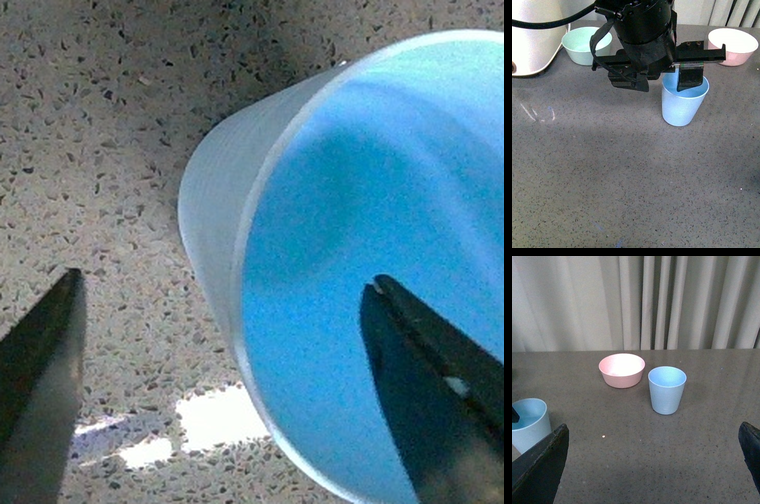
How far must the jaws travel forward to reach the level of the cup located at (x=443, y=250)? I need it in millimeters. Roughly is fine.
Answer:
35 mm
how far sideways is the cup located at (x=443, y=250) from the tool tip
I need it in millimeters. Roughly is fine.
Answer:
right by 56 mm
